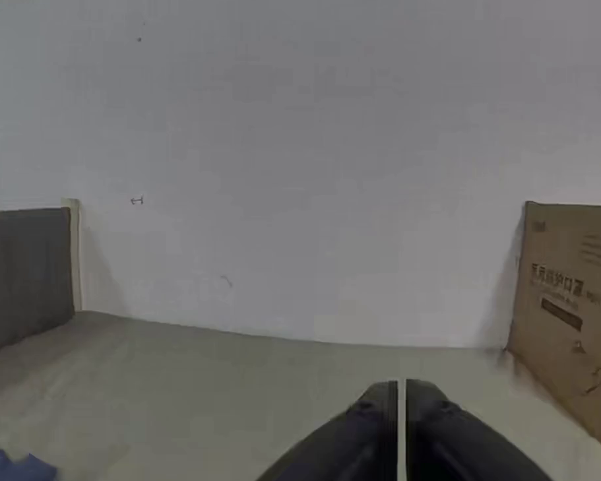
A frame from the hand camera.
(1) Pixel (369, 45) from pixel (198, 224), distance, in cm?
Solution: 76.2
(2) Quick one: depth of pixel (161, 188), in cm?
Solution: 118.0
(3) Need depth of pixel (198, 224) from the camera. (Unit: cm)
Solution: 117.3
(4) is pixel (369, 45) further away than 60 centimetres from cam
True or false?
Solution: true
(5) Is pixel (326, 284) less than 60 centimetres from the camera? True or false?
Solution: false
